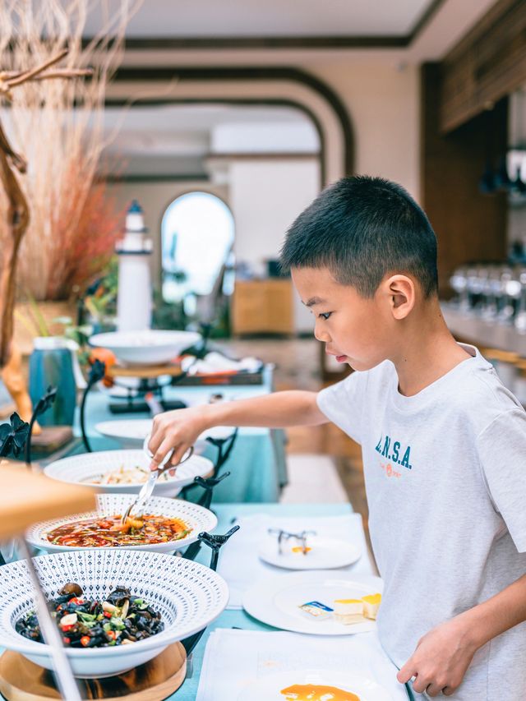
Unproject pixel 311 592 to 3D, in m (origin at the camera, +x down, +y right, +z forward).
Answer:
(0.35, 0.07, 1.14)

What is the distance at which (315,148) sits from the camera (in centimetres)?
1155

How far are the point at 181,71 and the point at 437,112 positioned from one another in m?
2.14

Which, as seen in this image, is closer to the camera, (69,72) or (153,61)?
(69,72)

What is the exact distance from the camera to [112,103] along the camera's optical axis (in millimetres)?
6648

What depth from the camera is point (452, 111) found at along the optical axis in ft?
20.0

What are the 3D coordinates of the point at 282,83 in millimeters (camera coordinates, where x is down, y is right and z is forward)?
(-2212, 160, 6559)

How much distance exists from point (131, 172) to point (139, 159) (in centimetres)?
27

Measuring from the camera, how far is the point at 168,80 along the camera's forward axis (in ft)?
21.2

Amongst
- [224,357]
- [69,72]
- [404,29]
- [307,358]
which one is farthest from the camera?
[307,358]

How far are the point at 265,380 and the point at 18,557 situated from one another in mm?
1650

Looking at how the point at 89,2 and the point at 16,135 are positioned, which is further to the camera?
the point at 89,2

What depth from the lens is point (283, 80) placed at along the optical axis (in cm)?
650

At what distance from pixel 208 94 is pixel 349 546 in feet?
18.9

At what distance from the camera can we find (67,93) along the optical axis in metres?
2.54

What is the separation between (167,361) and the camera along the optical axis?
208cm

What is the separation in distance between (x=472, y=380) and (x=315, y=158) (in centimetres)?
1099

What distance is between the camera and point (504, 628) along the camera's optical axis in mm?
886

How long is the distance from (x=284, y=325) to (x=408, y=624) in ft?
36.3

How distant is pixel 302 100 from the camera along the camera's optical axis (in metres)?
6.61

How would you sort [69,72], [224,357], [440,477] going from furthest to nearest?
[224,357] → [69,72] → [440,477]

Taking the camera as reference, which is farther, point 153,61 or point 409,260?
point 153,61

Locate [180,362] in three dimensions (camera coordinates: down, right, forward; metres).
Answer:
(0.03, -0.23, 2.25)
